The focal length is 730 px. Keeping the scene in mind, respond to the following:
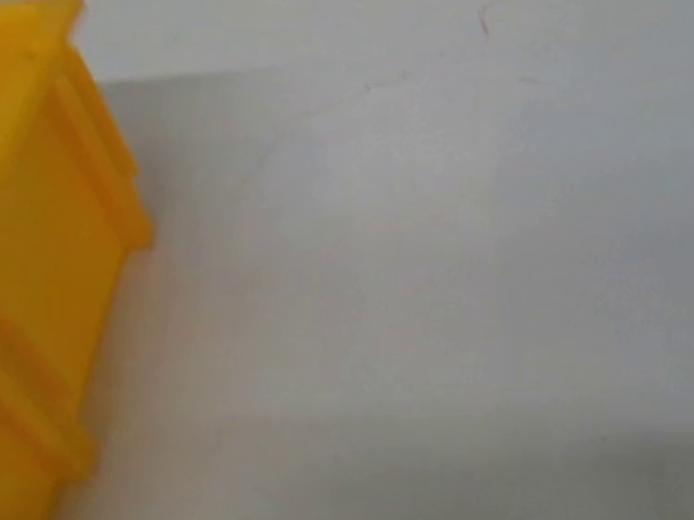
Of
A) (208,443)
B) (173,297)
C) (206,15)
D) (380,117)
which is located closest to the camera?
(208,443)

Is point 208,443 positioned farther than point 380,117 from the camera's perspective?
No

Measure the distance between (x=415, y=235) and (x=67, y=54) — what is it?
4.65 inches

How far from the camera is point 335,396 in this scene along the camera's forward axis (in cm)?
21.1

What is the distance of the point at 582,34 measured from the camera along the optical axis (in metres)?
0.32

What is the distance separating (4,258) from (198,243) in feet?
0.29

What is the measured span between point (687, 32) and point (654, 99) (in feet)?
0.17

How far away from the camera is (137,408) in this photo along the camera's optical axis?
22.0 centimetres

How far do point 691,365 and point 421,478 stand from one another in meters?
0.08

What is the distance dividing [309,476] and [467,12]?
0.806 ft

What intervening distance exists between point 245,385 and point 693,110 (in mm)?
199

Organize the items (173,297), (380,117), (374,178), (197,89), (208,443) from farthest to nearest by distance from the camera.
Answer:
1. (197,89)
2. (380,117)
3. (374,178)
4. (173,297)
5. (208,443)

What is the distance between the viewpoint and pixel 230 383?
0.722 ft

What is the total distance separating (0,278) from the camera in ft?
0.60

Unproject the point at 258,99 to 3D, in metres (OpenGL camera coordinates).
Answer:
(-0.037, 0.069, -0.327)

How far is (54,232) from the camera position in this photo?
21.4 centimetres

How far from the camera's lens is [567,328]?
0.21 meters

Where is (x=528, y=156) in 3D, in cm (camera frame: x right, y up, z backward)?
(6.8, 3.9, -27.2)

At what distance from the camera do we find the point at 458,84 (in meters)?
0.31

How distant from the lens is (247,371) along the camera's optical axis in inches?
8.78

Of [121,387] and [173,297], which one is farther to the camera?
[173,297]

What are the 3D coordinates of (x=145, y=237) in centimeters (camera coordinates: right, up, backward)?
(-7.0, 0.7, -26.5)

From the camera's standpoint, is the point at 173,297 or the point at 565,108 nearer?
the point at 173,297
